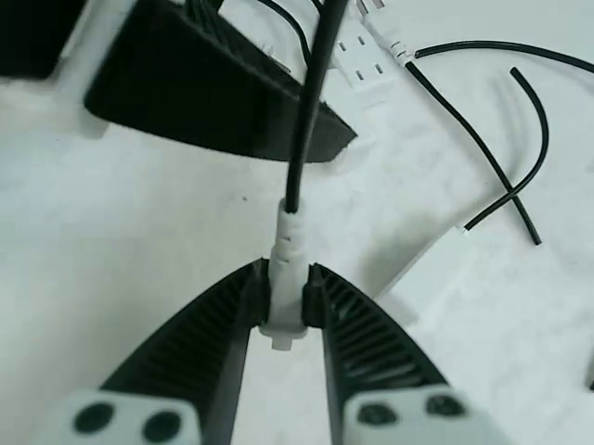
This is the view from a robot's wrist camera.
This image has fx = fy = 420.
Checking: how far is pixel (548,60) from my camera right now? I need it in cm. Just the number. 27.7
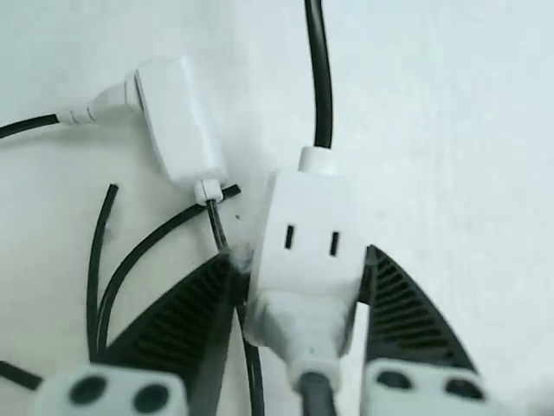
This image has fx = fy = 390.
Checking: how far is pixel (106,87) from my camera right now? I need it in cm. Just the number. 18.3
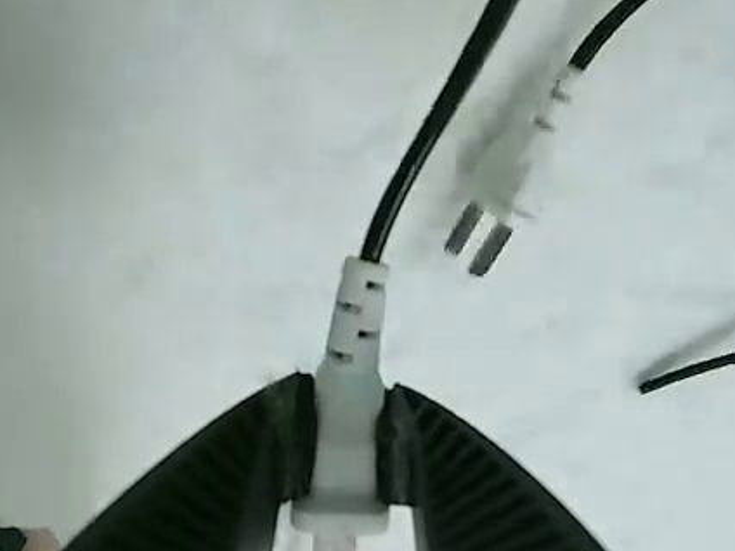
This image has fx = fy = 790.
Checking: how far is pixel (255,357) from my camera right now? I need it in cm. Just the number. 23.1
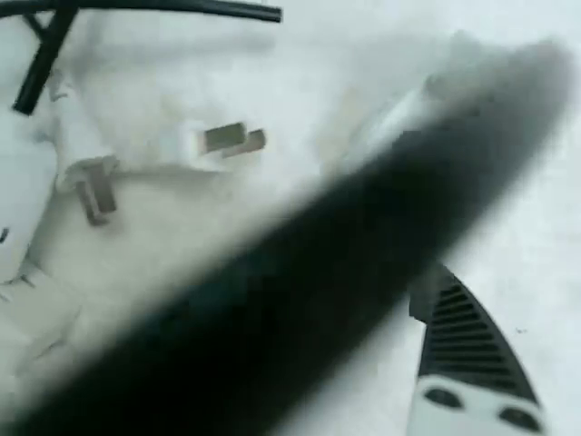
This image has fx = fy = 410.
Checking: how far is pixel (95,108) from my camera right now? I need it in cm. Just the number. 14.8
